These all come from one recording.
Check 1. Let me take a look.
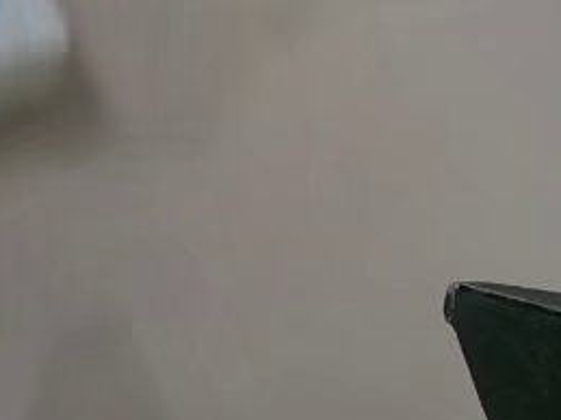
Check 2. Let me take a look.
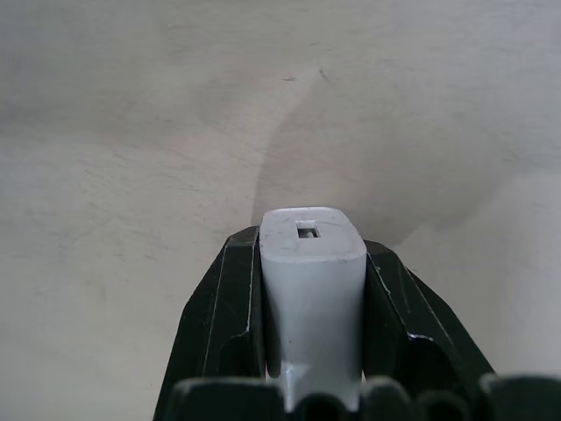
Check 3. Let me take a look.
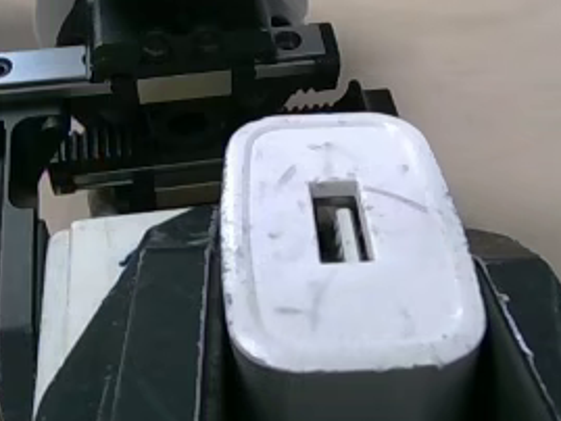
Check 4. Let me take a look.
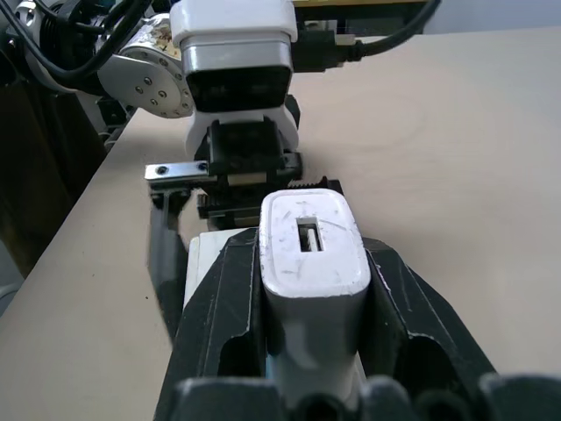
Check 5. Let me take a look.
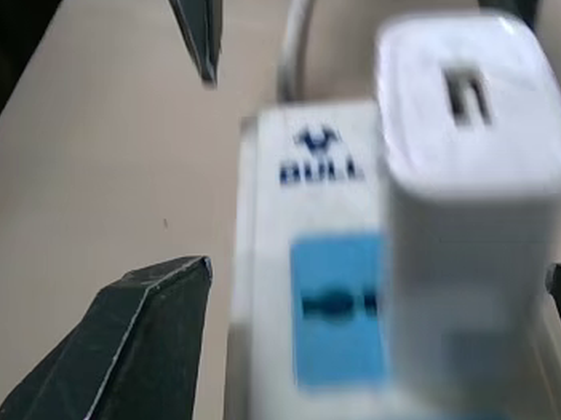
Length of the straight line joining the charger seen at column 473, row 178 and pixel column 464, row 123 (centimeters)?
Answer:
About 1 cm.
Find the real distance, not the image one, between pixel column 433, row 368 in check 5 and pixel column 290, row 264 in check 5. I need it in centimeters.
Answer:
Roughly 3 cm in a straight line.
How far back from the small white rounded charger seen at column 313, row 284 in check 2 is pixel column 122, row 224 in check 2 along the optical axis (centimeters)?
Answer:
Approximately 3 cm.
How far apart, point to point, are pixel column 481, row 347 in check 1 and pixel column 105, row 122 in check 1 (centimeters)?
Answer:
Just about 14 cm.
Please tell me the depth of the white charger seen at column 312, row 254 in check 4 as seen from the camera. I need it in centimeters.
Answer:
It's about 7 cm away.
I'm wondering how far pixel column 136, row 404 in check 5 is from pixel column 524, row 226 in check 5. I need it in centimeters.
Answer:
About 5 cm.
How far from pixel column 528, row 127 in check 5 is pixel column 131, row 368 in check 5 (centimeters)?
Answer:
Looks like 6 cm.
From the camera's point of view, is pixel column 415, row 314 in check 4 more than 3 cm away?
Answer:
Yep
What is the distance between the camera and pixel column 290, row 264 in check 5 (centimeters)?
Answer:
12 cm, roughly.
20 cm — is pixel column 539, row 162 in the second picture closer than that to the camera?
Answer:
Yep
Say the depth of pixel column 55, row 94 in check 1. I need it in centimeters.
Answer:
The depth is 21 cm.
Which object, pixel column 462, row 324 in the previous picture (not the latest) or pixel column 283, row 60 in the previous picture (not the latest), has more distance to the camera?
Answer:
My answer is pixel column 283, row 60 in the previous picture (not the latest).
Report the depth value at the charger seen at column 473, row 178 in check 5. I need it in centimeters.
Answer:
The camera is 7 cm from the charger seen at column 473, row 178 in check 5.
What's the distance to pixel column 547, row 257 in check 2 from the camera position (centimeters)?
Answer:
It's about 10 cm away.
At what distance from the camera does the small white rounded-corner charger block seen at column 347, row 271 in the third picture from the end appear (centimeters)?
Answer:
I'd estimate 7 cm.
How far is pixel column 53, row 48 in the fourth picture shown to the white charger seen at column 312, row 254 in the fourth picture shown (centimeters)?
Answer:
Just about 26 cm.
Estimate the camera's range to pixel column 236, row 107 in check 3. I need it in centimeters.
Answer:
16 cm, roughly.
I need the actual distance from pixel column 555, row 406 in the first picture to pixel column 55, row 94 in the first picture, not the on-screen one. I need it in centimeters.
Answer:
About 16 cm, straight-line.
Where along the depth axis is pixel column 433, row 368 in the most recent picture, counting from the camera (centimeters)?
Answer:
Somewhere near 10 cm.
